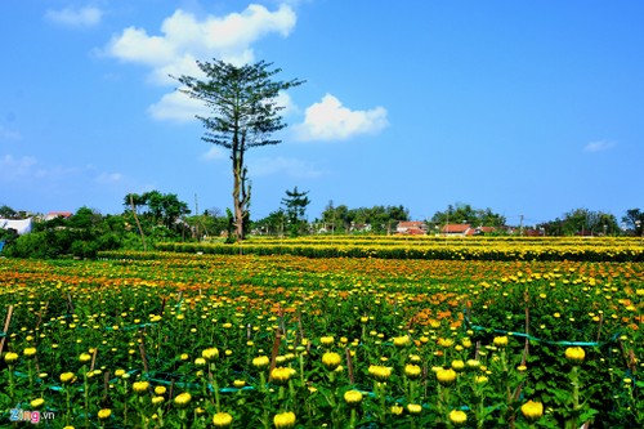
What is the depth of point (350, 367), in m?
2.54
